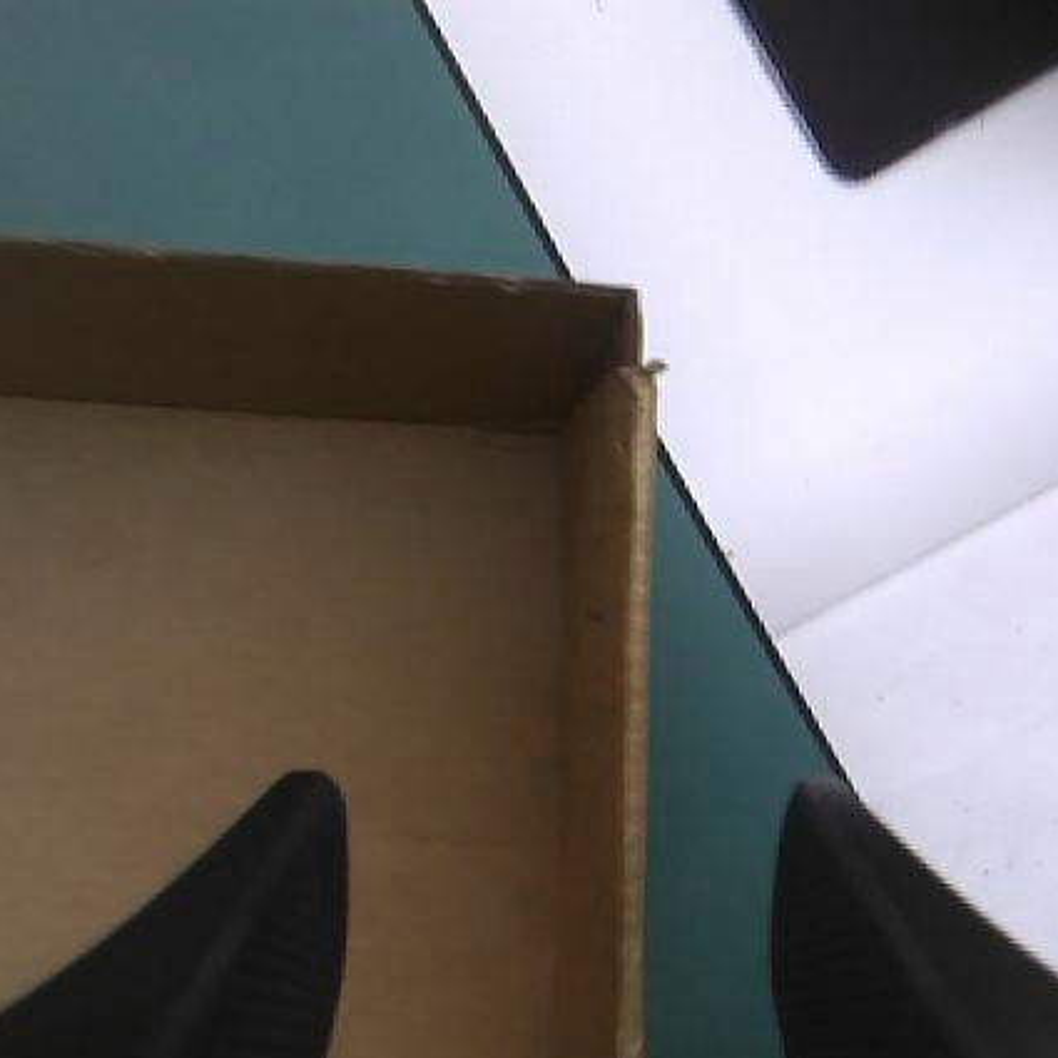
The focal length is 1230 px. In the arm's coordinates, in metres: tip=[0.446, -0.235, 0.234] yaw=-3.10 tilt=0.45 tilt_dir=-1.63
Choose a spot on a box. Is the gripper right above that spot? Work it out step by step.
Box: at (133, 536)
Where the gripper would land: (518, 745)
Gap right in the image ≈ -0.084 m
Gap up in the image ≈ 0.044 m
Image right, in the arm's axes = (cos(yaw), sin(yaw)) = (cos(-3.10), sin(-3.10)) = (-0.999, -0.042)
Image up, in the arm's axes = (-sin(yaw), cos(yaw)) = (0.042, -0.999)
Move = gap right × image right + gap up × image up = -0.084 × (-0.999, -0.042) + 0.044 × (0.042, -0.999) = (0.086, -0.040) m
Goal = tip + move = (0.446, -0.235) + (0.086, -0.040) = (0.532, -0.275) m
Distance to move = √(0.086² + (-0.040)²) = 0.095 m
Lined up (within 0.02 m)? 0.095 ≥ 0.02, so no
